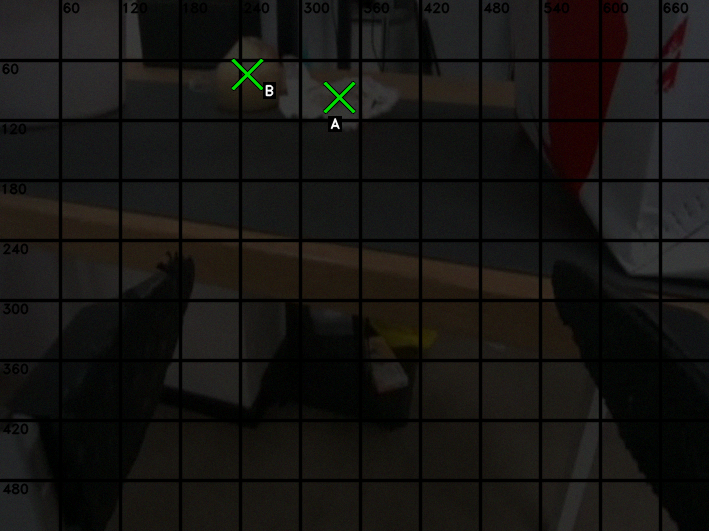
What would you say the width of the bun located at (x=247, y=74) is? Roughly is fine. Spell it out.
seven centimetres
